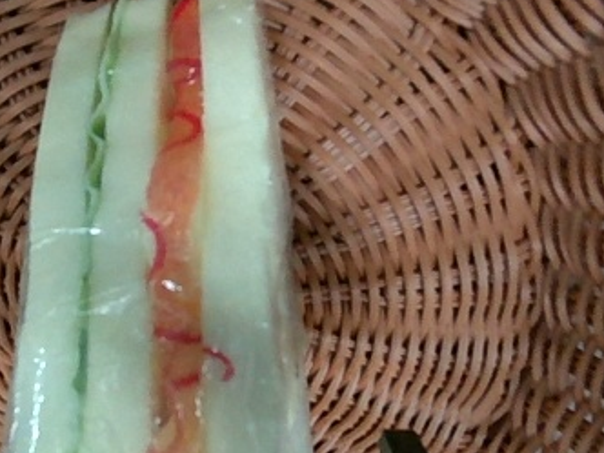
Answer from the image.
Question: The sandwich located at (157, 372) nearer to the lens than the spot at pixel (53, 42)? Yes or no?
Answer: Yes

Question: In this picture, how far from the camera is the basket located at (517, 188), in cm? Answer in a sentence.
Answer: The distance from the camera to the basket located at (517, 188) is 19.3 cm.

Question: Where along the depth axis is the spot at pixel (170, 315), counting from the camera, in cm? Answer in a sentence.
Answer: The spot at pixel (170, 315) sits 12.6 cm from the camera.

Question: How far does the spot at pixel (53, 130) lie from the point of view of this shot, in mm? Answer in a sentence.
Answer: The spot at pixel (53, 130) lies at roughly 146 mm from the camera.

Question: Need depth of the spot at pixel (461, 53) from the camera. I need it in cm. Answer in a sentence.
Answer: The distance between the lens and the spot at pixel (461, 53) is 18.2 cm.

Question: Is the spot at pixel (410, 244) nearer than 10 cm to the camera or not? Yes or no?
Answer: No

